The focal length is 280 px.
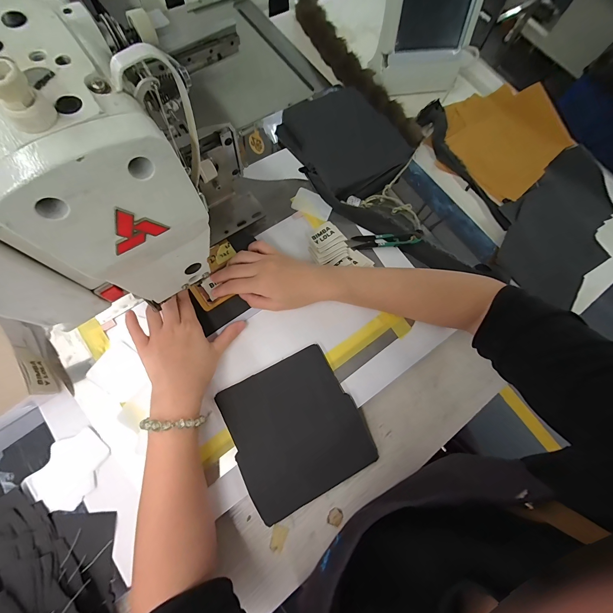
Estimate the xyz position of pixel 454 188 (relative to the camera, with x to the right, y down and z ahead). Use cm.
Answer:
(26.1, -20.9, 50.3)

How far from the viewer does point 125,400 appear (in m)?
0.342

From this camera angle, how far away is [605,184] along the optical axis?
0.522 m

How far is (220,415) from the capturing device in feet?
1.141

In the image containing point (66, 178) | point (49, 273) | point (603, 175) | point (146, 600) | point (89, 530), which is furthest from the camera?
point (603, 175)

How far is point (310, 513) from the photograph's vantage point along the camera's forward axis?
34.5 centimetres

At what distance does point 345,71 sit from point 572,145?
1.426 feet

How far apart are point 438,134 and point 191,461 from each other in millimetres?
635

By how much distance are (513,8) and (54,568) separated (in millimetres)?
2845

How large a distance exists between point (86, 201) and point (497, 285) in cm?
40.4

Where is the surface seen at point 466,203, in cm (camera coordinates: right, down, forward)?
(27.4, -17.8, 48.9)

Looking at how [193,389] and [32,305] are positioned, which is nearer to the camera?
[32,305]

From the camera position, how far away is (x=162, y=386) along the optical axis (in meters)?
0.301

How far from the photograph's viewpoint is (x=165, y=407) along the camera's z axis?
290 mm

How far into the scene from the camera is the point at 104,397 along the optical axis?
0.342m

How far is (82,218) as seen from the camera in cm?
16.4

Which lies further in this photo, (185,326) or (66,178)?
(185,326)

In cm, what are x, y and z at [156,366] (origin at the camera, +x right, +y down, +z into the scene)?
(-16.4, 6.5, 31.3)

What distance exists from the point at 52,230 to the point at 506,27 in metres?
2.631

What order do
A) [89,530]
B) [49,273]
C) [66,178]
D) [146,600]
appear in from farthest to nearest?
[89,530] → [146,600] → [49,273] → [66,178]

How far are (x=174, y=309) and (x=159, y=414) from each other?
123 mm

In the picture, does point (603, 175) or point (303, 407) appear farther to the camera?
point (603, 175)

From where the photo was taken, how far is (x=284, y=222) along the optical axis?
0.431 meters
